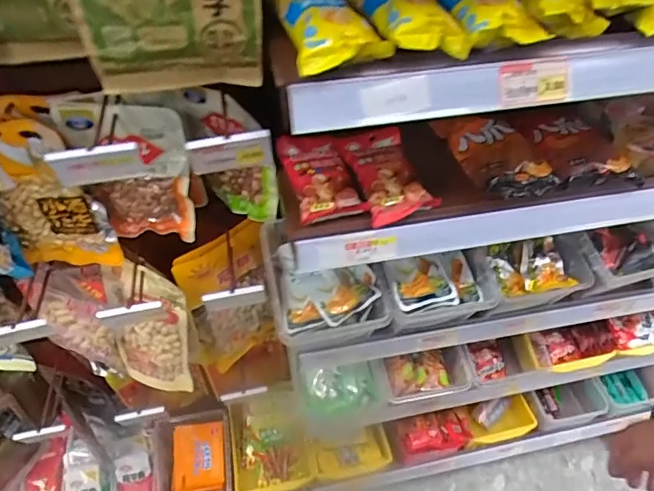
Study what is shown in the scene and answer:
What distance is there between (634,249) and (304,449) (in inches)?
32.42

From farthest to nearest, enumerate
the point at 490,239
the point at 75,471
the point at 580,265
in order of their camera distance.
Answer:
the point at 75,471 > the point at 580,265 > the point at 490,239

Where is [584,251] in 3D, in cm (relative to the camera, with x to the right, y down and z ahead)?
(42.4, 1.1, 80.7)

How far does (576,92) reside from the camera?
0.488 meters

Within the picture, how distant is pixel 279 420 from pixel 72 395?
18.34 inches

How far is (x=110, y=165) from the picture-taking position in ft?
1.559

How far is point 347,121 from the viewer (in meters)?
0.448

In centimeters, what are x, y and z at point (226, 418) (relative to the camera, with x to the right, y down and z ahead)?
(-23.7, 40.9, 116.0)

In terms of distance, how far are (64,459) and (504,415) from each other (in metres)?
1.019

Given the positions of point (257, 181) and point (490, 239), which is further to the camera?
point (257, 181)

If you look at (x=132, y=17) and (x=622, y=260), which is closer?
(x=132, y=17)

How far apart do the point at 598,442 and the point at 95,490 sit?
1.279m

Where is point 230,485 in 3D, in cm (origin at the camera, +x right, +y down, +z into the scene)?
(-20.3, 50.4, 102.8)

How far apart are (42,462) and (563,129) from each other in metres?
1.224

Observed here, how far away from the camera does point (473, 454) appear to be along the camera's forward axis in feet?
3.833

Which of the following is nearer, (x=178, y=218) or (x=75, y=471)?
(x=178, y=218)

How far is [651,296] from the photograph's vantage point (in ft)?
2.867

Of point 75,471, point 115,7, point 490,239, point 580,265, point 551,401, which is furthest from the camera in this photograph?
point 551,401

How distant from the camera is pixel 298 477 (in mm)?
1128

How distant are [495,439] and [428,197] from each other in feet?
2.623

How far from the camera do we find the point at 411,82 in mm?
445

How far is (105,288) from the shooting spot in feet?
2.593

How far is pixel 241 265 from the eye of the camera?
83.3 centimetres
